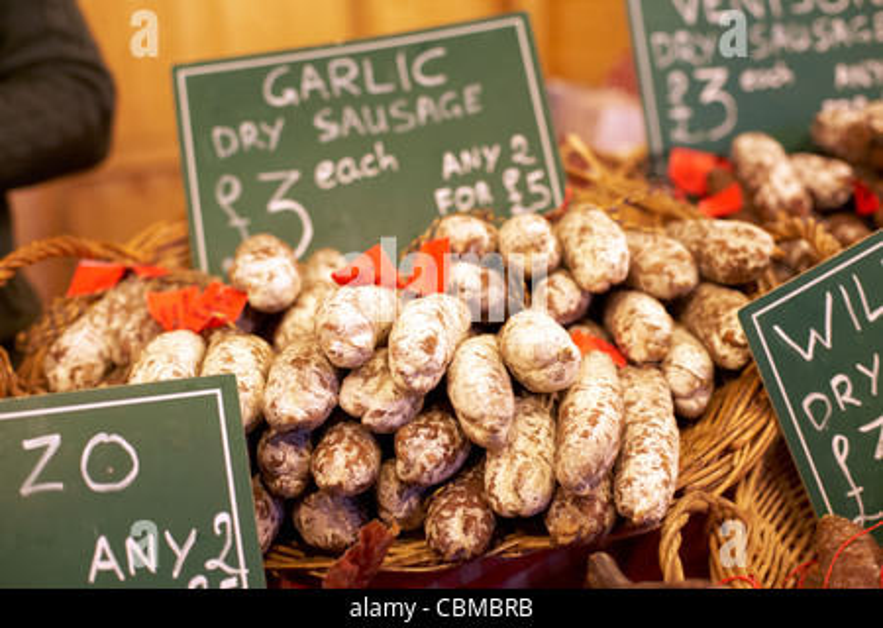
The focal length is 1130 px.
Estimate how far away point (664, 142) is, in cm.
123.3
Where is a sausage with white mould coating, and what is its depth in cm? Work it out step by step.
Pixel: (646, 448)
Edge pixels: (644, 524), (648, 367)
Span in pixels = √((648 − 644)² + (524 − 367)²) = 157 px
Real span ≈ 11.3 cm
Distance from the camera = focal length × real span / span in pixels = 1130 × 11.3 / 157 = 81.3 cm
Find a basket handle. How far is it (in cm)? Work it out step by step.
Pixel: (715, 542)
Edge pixels: (677, 581), (715, 495)
Span in pixels = √((715 − 677)² + (581 − 495)²) = 94 px
Real span ≈ 6.6 cm
Distance from the camera = focal length × real span / span in pixels = 1130 × 6.6 / 94 = 79.3 cm
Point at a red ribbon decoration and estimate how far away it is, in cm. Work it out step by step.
Pixel: (389, 273)
Edge pixels: (332, 275), (448, 263)
Span in pixels = √((448 − 332)² + (275 − 263)²) = 117 px
Real span ≈ 9.2 cm
Distance from the camera = focal length × real span / span in pixels = 1130 × 9.2 / 117 = 88.9 cm
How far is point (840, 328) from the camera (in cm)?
85.3
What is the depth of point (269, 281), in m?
0.921
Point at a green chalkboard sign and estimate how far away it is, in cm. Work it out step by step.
Pixel: (363, 140)
Edge pixels: (187, 167), (548, 112)
Span in pixels = √((548 − 187)² + (167 − 112)²) = 365 px
Real span ≈ 34.7 cm
Distance from the camera = focal length × real span / span in pixels = 1130 × 34.7 / 365 = 107.4 cm
